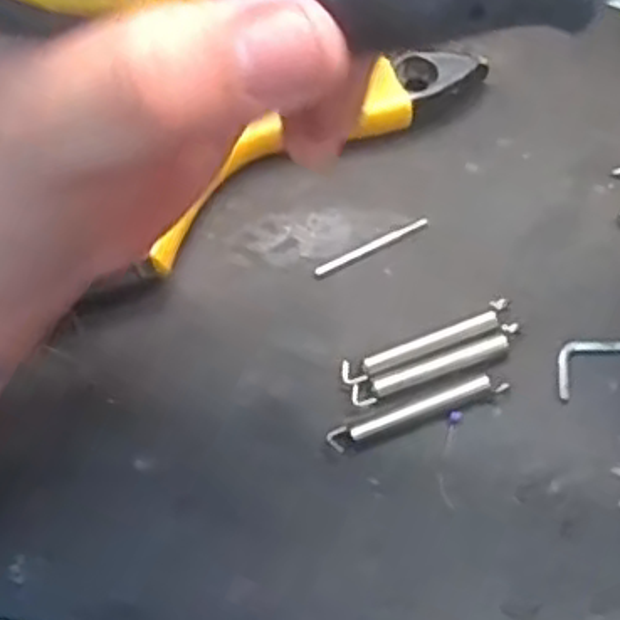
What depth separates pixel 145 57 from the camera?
0.153m

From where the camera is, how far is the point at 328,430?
0.318m

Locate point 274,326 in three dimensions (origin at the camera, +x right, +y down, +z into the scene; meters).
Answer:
(-0.012, 0.006, 0.334)

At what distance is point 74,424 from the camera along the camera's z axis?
1.059 ft

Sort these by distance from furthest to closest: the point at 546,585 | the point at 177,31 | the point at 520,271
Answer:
the point at 520,271
the point at 546,585
the point at 177,31

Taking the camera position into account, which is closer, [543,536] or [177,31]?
[177,31]

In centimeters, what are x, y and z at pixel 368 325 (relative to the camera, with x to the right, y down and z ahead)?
(2.1, 0.5, 32.7)

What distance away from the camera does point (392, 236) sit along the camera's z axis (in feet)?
1.120

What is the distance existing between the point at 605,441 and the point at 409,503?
2.78 inches

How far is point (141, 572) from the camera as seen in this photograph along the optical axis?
12.09 inches

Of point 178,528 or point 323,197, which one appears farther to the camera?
point 323,197

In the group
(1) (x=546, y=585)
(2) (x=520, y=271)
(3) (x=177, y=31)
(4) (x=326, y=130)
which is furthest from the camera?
(2) (x=520, y=271)

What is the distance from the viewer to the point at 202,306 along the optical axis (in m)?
0.339

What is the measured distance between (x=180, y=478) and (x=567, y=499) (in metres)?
0.129

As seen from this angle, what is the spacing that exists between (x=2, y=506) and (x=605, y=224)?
0.230 metres

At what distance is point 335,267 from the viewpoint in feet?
1.108

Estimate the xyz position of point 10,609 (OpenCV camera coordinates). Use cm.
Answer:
(-9.4, 9.5, 30.7)

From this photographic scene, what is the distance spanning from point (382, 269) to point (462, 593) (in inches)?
4.52

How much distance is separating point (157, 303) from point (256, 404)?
0.053 m

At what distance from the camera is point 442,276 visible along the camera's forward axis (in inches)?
13.20

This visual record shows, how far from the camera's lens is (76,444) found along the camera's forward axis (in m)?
0.320

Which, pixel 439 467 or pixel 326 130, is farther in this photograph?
pixel 439 467
